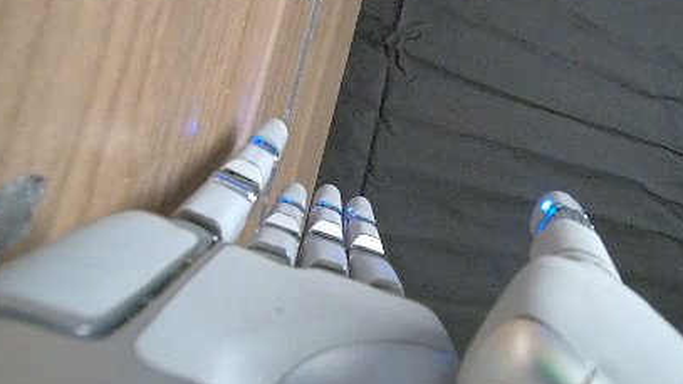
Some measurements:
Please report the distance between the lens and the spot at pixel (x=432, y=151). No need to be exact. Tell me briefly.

Maybe 66 centimetres.

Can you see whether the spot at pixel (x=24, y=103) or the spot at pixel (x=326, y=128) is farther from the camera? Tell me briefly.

The farther one is the spot at pixel (x=326, y=128).

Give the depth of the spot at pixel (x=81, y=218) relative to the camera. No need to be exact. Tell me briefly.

It's about 11 centimetres away.

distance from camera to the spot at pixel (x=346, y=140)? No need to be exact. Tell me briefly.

Close to 64 centimetres.

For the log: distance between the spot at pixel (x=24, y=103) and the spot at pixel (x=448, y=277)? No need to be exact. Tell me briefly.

My estimate is 66 centimetres.

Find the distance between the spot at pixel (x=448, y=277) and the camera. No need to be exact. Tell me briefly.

About 67 centimetres from the camera.

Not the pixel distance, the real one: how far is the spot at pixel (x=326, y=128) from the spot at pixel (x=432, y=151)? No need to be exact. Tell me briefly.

I'd say 23 centimetres.

